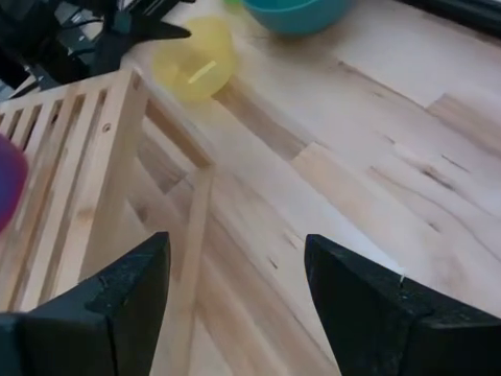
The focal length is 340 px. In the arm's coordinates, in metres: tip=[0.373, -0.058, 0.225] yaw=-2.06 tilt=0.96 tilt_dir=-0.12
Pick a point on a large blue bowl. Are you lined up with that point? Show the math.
Large blue bowl: at (292, 17)
Going straight down, the gripper lands at: (344, 330)
Offset right in the image ~ 0.013 m (as if seen from straight overhead; perspective puts the point's pixel left of the landing spot)
Offset up in the image ~ 0.324 m
Image right, in the arm's axes = (cos(yaw), sin(yaw)) = (cos(-2.06), sin(-2.06)) = (-0.470, -0.883)
Image up, in the arm's axes = (-sin(yaw), cos(yaw)) = (0.883, -0.470)
Move = offset right * image right + offset up * image up = 0.013 * (-0.470, -0.883) + 0.324 * (0.883, -0.470) = (0.280, -0.164) m
Goal = tip + move = (0.373, -0.058) + (0.280, -0.164) = (0.653, -0.222) m
Length of the move = sqrt(0.280**2 + (-0.164)**2) = 0.324 m
Lined up (within 0.02 m)? 0.324 >= 0.02, so no
